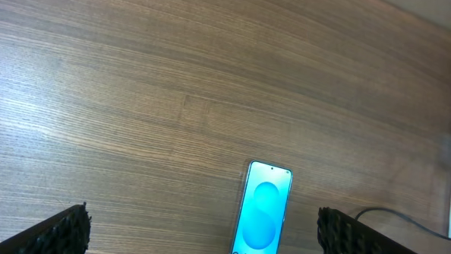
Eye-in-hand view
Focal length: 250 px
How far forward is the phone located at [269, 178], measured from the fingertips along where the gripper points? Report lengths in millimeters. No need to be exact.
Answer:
224 millimetres ahead.
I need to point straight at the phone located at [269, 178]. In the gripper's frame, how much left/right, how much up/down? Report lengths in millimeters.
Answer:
It's 90 millimetres right and 145 millimetres down.
